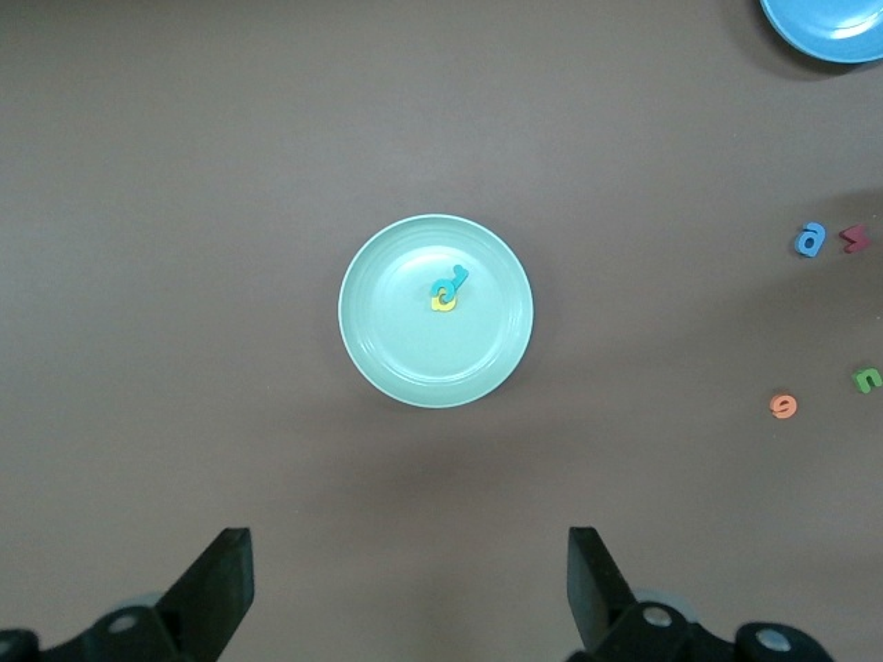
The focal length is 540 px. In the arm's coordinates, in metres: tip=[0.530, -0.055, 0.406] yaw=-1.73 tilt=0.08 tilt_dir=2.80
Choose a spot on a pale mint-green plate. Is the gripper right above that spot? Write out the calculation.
Pale mint-green plate: pixel (428, 357)
Where the gripper would land: (441, 332)
Error right in the picture ≈ -0.014 m
Error up in the picture ≈ -0.026 m
Picture right, in the arm's axes = (cos(yaw), sin(yaw)) = (cos(-1.73), sin(-1.73)) = (-0.159, -0.987)
Picture up, in the arm's axes = (-sin(yaw), cos(yaw)) = (0.987, -0.159)
Move = error right × picture right + error up × picture up = -0.014 × (-0.159, -0.987) + (-0.026) × (0.987, -0.159) = (-0.023, 0.018) m
Target = tip + move = (0.530, -0.055) + (-0.023, 0.018) = (0.507, -0.037) m
Length of the move = √((-0.023)² + 0.018²) = 0.029 m
Lined up (within 0.02 m)? 0.029 ≥ 0.02, so no
